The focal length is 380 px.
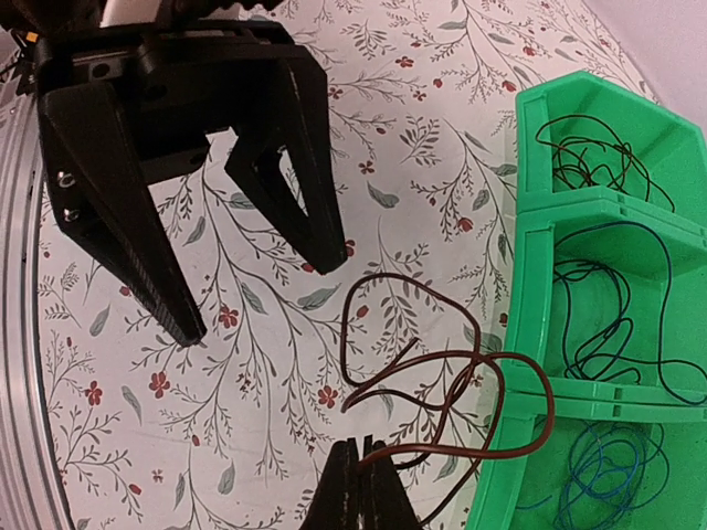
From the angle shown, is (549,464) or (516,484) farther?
(549,464)

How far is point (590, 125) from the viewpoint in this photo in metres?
0.274

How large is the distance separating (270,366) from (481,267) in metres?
0.166

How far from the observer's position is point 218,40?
0.365 ft

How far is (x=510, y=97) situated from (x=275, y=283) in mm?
274

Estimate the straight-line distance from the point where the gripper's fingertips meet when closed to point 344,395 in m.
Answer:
0.151

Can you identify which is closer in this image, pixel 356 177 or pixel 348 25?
pixel 356 177

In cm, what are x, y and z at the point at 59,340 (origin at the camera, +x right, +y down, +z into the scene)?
(-24.6, 6.5, 24.1)

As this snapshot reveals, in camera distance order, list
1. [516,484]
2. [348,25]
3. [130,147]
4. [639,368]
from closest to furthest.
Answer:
[130,147], [516,484], [639,368], [348,25]

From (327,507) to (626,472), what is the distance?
0.985ft

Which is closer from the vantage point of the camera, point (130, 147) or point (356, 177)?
point (130, 147)

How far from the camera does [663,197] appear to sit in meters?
0.276

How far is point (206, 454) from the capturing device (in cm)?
22.4

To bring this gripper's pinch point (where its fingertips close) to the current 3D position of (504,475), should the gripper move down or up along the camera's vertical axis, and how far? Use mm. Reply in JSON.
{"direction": "down", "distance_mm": 74}

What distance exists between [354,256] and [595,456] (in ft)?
0.809

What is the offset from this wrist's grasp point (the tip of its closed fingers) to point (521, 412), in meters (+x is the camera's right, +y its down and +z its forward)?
(0.096, 0.035, 0.101)

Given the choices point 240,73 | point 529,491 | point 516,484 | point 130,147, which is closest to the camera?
point 130,147

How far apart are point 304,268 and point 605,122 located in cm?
28.6

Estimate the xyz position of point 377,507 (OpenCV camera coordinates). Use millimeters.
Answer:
(4, 48, 63)

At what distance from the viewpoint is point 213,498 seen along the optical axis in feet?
0.705

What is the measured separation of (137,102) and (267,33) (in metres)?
0.064

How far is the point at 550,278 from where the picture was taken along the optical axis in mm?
217

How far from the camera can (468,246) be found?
0.893 feet

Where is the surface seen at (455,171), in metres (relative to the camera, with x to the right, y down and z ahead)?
(0.081, -0.073, 0.290)

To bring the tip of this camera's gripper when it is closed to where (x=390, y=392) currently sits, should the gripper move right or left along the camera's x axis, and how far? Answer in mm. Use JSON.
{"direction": "right", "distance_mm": 22}

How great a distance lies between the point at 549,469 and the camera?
0.222 m

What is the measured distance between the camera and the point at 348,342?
9.86 inches
